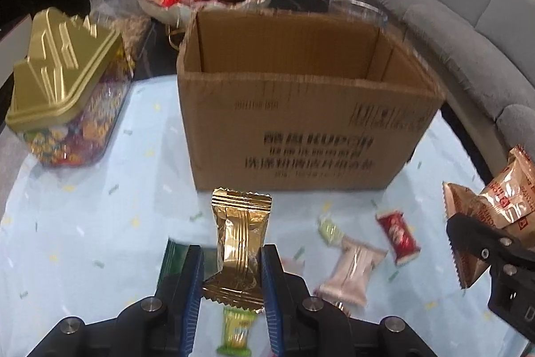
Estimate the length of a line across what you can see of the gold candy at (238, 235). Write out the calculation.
Actual size ≈ 5.5 cm
Edge pixels: (232, 306), (243, 193)
Apparent size = √((243 - 232)² + (306 - 193)²) = 114 px
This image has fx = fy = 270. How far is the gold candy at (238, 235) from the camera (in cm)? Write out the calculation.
Distance = focal length × actual size / apparent size = 270 × 5.5 / 114 = 13.0 cm
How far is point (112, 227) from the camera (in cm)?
28.2
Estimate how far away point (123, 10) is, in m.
0.453
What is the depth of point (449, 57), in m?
0.710
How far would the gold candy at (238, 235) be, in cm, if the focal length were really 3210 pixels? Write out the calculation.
Distance = focal length × actual size / apparent size = 3210 × 5.5 / 114 = 154.9 cm
